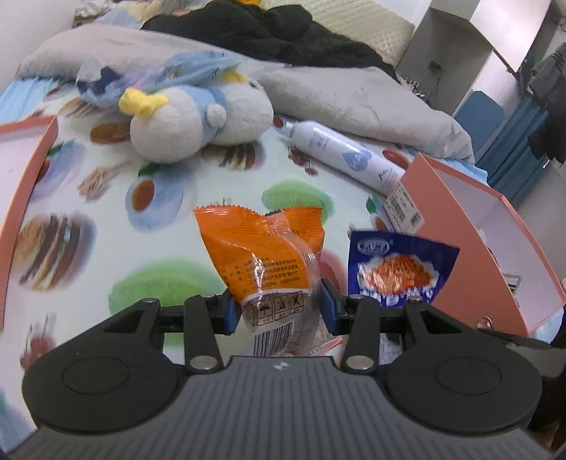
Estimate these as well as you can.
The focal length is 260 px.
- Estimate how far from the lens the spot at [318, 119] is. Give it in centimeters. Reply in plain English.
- Seen from the camera, the spot at [318, 119] lies at a depth of 53.2 cm.
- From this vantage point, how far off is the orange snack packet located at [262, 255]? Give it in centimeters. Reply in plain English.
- The z-distance from the camera to the orange snack packet located at [262, 255] is 12.2 cm.
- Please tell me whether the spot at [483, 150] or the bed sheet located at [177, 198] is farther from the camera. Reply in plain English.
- Of the two, the spot at [483, 150] and the bed sheet located at [177, 198], the farther is the spot at [483, 150].
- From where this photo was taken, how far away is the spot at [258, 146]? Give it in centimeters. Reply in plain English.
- From the look of it, the spot at [258, 146] is 42.0 cm from the camera.
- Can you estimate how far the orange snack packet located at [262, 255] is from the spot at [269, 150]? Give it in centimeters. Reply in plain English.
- distance from the spot at [269, 150] to the orange snack packet located at [262, 255] is roughly 33.0 cm
